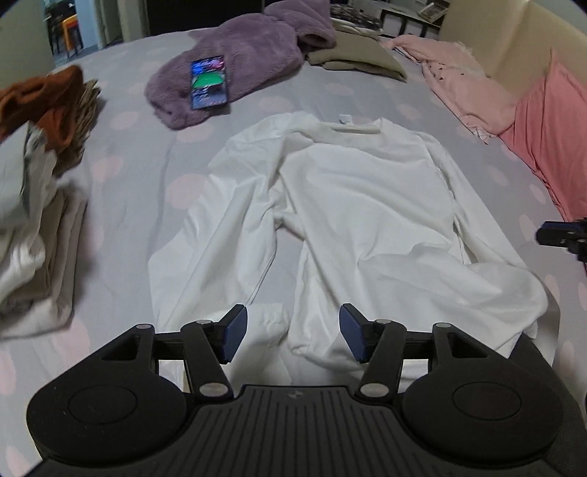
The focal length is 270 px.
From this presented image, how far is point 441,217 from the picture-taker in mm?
335

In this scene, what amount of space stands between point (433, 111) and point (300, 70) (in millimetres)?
298

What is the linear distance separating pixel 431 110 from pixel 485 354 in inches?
23.21

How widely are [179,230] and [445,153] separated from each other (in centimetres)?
40.0

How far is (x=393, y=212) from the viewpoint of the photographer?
33.5cm

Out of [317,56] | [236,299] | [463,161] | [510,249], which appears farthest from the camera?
[317,56]

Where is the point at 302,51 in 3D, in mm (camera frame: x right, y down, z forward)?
(11, -459, 525)

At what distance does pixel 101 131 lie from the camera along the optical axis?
1.162 feet

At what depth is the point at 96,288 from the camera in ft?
0.786

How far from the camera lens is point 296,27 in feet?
1.605

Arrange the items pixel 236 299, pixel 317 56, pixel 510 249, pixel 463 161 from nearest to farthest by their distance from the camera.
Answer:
1. pixel 236 299
2. pixel 510 249
3. pixel 463 161
4. pixel 317 56

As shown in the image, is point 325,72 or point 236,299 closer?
point 236,299

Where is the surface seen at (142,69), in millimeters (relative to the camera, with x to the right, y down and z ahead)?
(-359, -414, 462)

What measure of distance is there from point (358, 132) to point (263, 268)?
0.907 feet

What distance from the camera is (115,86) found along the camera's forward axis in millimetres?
425

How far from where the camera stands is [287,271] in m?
0.278

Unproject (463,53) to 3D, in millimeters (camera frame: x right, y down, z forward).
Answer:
(505, -593, 565)

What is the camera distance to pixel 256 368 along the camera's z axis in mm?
228

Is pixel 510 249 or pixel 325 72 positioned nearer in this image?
pixel 510 249

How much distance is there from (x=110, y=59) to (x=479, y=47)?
4.064 ft

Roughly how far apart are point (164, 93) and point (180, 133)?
0.101 m

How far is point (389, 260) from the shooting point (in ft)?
0.982

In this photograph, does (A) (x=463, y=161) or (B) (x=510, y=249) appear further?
(A) (x=463, y=161)
